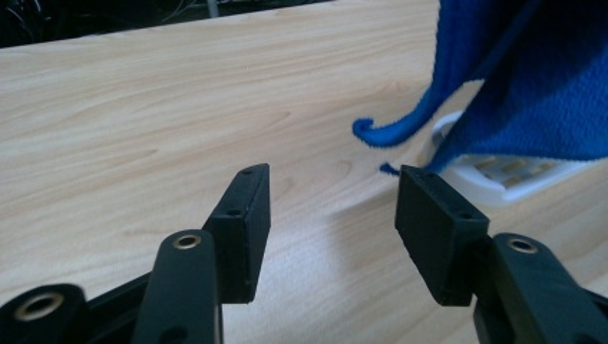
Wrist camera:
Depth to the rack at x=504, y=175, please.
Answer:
~19.2 cm.
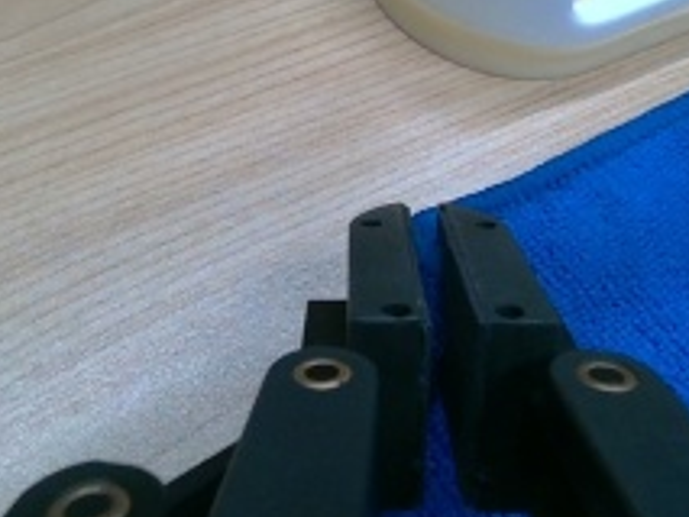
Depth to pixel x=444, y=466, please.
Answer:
~9.1 cm.
